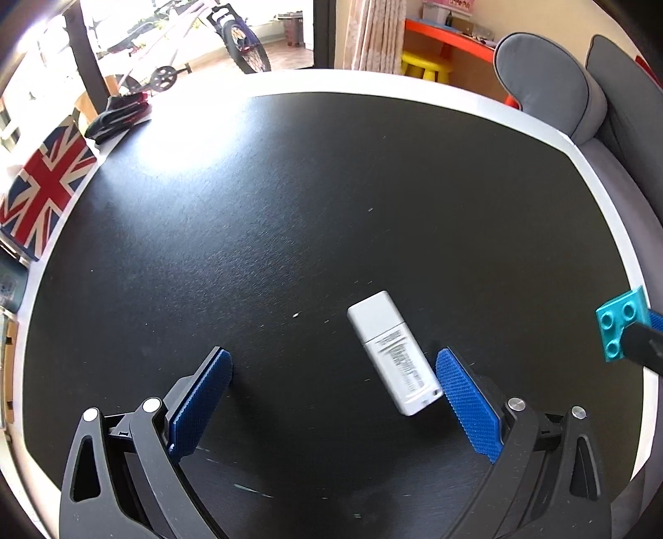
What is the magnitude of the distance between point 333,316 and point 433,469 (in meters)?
0.093

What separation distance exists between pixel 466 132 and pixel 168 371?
1.028 ft

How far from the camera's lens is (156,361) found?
11.0 cm

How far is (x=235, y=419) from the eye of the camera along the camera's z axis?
0.331ft

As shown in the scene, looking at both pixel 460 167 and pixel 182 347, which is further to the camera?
pixel 460 167

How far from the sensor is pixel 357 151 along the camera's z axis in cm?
17.6

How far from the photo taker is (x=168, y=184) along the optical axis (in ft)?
0.544

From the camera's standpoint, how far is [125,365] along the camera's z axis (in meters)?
0.107

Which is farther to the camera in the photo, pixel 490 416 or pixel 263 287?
pixel 263 287

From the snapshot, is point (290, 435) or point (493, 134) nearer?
point (290, 435)

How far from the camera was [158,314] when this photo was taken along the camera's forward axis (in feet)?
0.398

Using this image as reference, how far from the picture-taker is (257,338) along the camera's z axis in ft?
0.387

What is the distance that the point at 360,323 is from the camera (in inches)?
4.41

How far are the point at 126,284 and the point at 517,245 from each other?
0.270 m

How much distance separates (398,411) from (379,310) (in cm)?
4.8

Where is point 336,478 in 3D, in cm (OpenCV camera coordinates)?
(0.1, 8.9, 9.0)

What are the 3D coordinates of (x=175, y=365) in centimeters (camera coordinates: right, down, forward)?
(-8.3, 4.4, 11.0)

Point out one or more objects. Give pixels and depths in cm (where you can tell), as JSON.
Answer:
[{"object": "Union Jack box", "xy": [42, 186]}, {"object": "printed label", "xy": [392, 353], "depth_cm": 10.6}]
